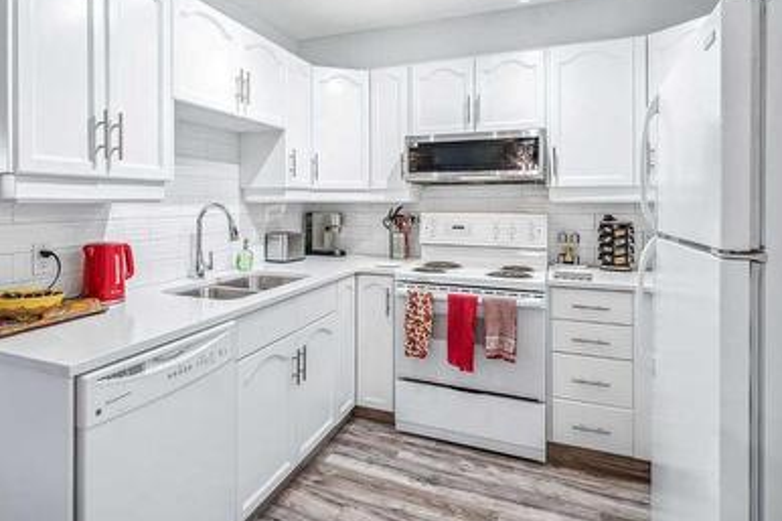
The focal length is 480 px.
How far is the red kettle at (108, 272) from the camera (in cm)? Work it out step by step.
Endpoints: (108, 241), (108, 303)
Real size ~ 24.3 cm
Size in the image = 303 - 241 = 62 px
Depth = focal length * real size / size in the image = 480 * 24.3 / 62 = 188.1 cm
